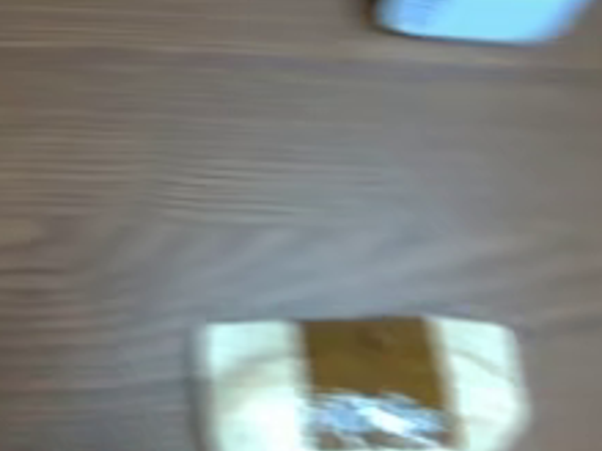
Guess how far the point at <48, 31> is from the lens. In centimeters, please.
The depth is 44 centimeters.
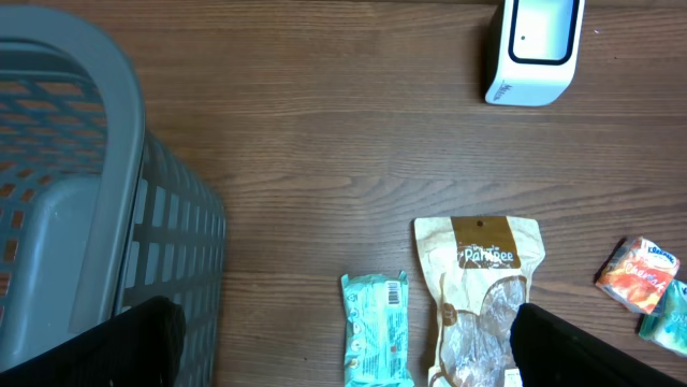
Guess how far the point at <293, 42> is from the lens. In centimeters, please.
The depth is 48 centimeters.
